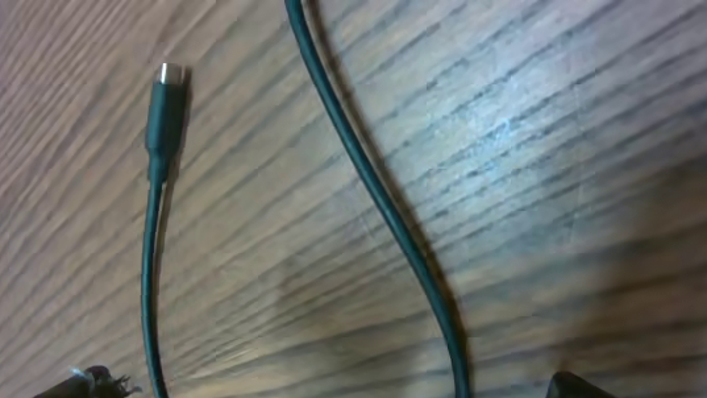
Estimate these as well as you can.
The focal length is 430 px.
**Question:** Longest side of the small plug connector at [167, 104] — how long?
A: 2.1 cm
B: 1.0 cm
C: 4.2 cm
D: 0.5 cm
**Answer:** C: 4.2 cm

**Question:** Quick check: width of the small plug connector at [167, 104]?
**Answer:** 1.1 cm

